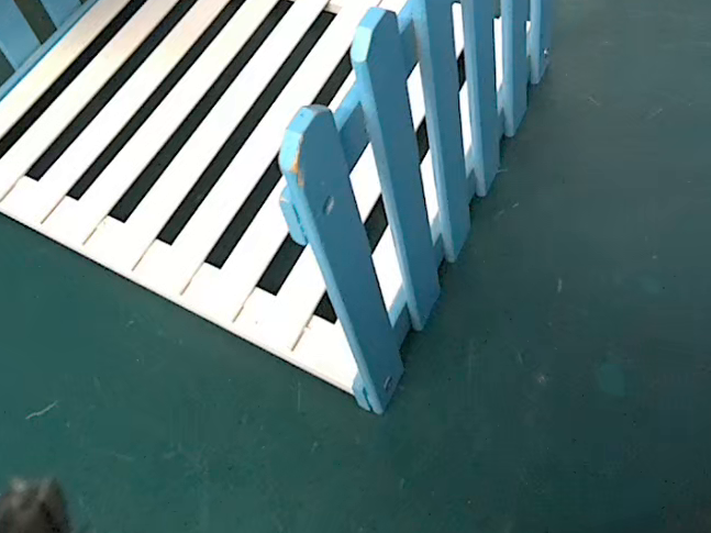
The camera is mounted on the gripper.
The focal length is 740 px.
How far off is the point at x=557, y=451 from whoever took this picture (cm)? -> 31.5
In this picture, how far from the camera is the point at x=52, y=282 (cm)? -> 39.3
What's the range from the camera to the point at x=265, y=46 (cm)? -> 44.1
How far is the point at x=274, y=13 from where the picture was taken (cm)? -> 45.9
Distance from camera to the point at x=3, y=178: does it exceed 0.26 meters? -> yes
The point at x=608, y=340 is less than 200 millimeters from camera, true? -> no
